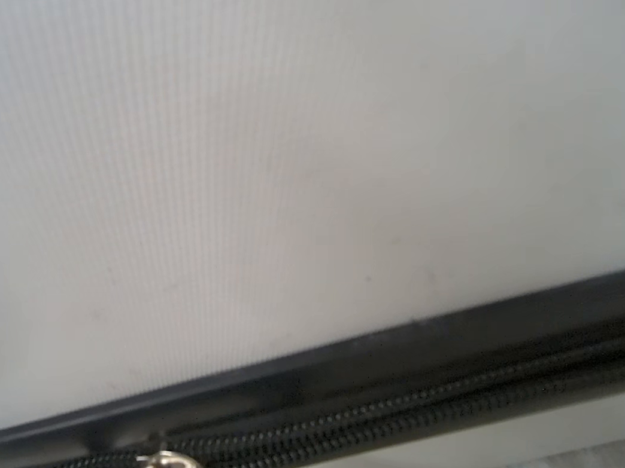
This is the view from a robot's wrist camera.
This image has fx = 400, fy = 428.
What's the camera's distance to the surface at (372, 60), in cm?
4.9
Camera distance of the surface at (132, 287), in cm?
5.5
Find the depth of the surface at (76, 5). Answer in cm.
3.7
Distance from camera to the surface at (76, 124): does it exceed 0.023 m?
Yes
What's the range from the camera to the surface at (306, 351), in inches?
2.8
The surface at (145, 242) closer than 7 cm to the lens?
Yes
